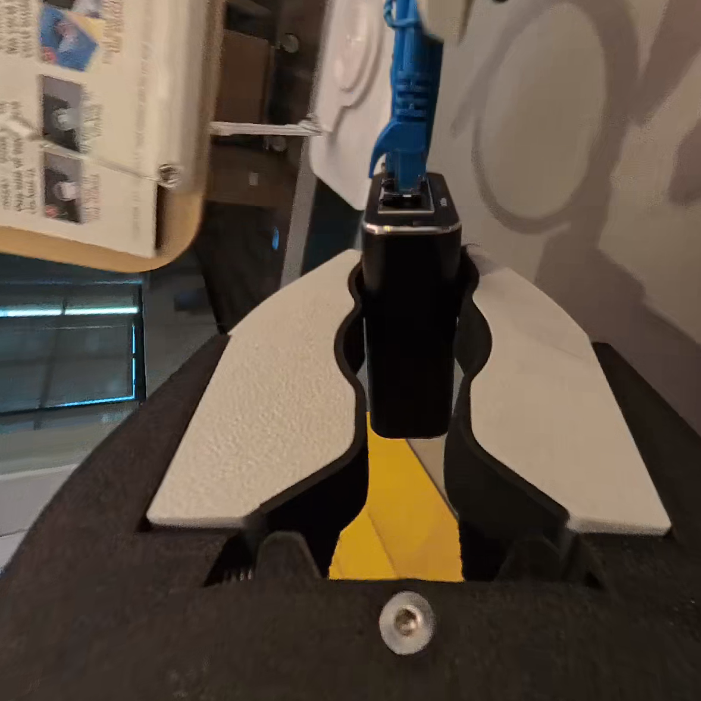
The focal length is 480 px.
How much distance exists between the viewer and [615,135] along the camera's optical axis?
0.164 m

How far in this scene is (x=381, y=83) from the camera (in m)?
0.327

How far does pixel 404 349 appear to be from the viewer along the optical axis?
11.3 centimetres

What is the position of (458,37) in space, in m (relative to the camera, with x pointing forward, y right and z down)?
(0.069, 0.018, -0.051)

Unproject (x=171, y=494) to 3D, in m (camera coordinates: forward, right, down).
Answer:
(0.073, -0.023, 0.019)

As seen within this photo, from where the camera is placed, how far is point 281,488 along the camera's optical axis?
7.1cm

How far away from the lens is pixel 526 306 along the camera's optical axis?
9.9 centimetres

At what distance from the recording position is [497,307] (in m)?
0.099

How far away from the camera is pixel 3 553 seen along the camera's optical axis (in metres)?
3.080

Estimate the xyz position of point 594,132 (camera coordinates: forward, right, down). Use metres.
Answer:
(0.172, 0.100, -0.089)

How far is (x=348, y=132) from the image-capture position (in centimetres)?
38.3

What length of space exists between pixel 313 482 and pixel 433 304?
51 millimetres

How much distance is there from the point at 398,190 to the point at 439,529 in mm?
207

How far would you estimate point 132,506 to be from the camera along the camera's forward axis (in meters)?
0.072
